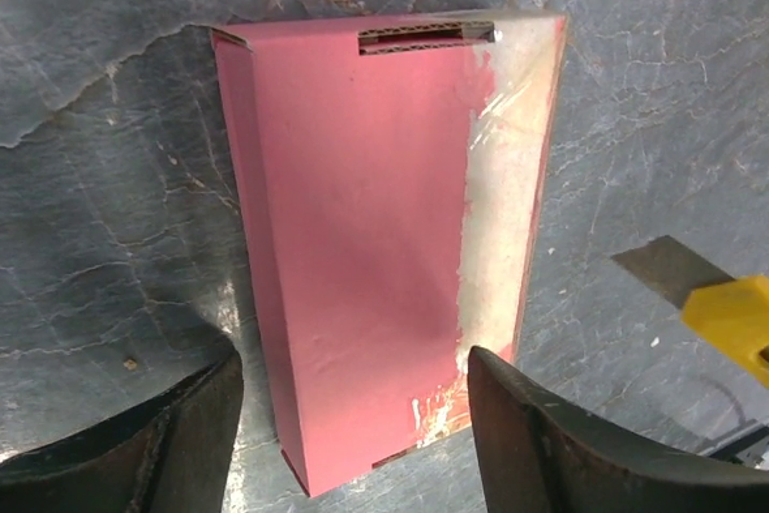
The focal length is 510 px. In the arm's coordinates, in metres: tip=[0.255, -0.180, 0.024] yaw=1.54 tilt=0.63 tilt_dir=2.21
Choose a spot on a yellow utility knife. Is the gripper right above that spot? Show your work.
Yellow utility knife: pixel (724, 308)
Where the gripper would land: (351, 364)
Offset right in the picture ≈ 0.060 m
Offset up in the picture ≈ 0.032 m
Picture right, in the arm's axes = (cos(yaw), sin(yaw)) = (cos(1.54), sin(1.54)) = (0.031, 1.000)
Picture up, in the arm's axes = (-sin(yaw), cos(yaw)) = (-1.000, 0.031)
Move = offset right * picture right + offset up * picture up = 0.060 * (0.031, 1.000) + 0.032 * (-1.000, 0.031) = (-0.030, 0.061) m
Goal = tip + move = (0.255, -0.180) + (-0.030, 0.061) = (0.225, -0.119) m
Distance to move = sqrt((-0.030)^2 + 0.061^2) = 0.068 m
Lined up (within 0.02 m)? 0.068 >= 0.02, so no
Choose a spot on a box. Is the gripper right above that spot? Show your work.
Box: pixel (387, 136)
Where the gripper would land: (351, 364)
Offset right in the picture ≈ 0.004 m
Offset up in the picture ≈ 0.066 m
Picture right, in the arm's axes = (cos(yaw), sin(yaw)) = (cos(1.54), sin(1.54)) = (0.031, 1.000)
Picture up, in the arm's axes = (-sin(yaw), cos(yaw)) = (-1.000, 0.031)
Move = offset right * picture right + offset up * picture up = 0.004 * (0.031, 1.000) + 0.066 * (-1.000, 0.031) = (-0.066, 0.006) m
Goal = tip + move = (0.255, -0.180) + (-0.066, 0.006) = (0.189, -0.174) m
Distance to move = sqrt((-0.066)^2 + 0.006^2) = 0.066 m
Lined up (within 0.02 m)? 0.066 >= 0.02, so no
